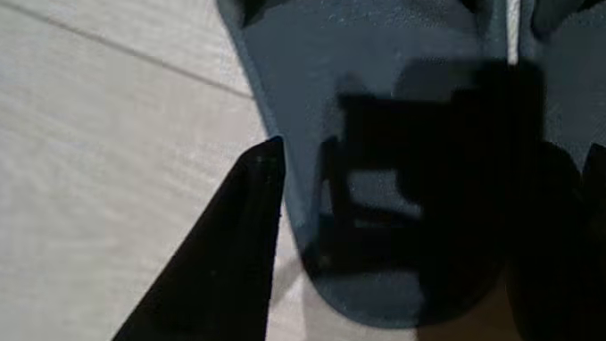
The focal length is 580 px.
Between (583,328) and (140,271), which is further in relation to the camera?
(140,271)

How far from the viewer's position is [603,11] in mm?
147

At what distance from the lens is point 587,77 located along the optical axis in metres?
0.155

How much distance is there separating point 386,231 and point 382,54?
0.195 ft

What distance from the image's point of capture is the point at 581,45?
15.3cm

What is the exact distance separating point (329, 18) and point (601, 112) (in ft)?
0.279

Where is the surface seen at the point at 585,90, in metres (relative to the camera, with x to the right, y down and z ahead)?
(0.081, -0.023, 0.156)

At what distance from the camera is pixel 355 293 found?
0.676 feet

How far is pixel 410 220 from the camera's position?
0.189 metres

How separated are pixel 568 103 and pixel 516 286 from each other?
6.5cm

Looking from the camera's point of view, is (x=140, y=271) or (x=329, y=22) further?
(x=140, y=271)

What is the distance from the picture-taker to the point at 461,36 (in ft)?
0.538

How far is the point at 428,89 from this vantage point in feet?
0.566

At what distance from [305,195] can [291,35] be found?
0.174ft

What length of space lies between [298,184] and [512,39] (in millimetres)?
84

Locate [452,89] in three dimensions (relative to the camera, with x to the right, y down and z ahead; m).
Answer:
(0.045, -0.025, 0.170)

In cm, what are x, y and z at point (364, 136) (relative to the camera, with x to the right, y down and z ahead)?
(2.0, -1.1, 18.4)

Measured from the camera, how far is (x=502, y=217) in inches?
7.02

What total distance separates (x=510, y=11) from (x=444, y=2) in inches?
0.77

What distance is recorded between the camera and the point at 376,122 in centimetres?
18.1
